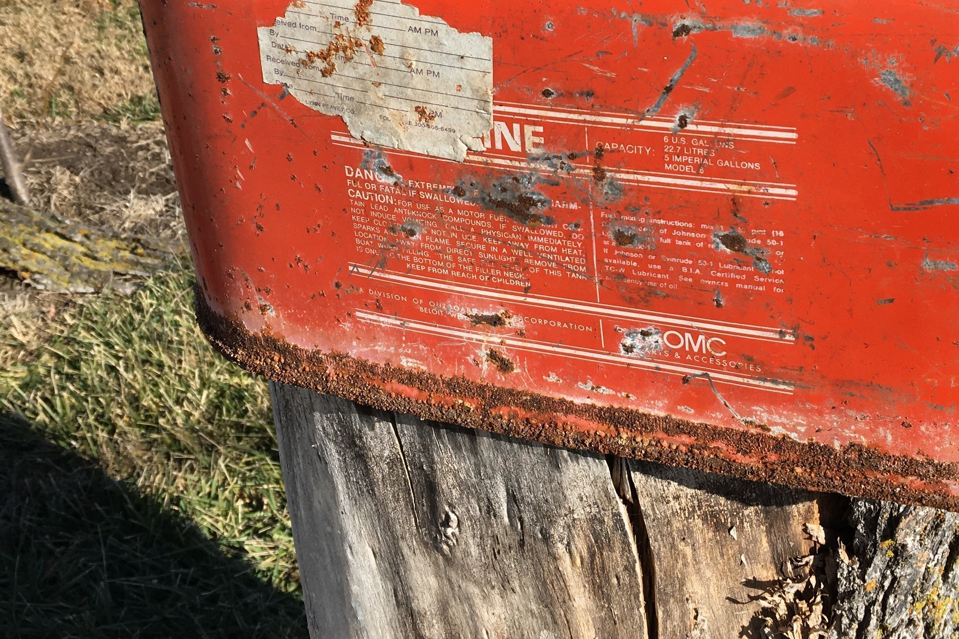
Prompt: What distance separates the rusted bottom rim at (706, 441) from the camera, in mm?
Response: About 824mm from the camera.

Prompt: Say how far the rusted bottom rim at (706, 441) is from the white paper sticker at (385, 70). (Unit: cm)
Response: I get 22.8cm.

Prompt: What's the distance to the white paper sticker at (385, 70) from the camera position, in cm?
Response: About 80.4cm from the camera.

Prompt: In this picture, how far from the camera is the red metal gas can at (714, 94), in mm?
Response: Maybe 756mm.

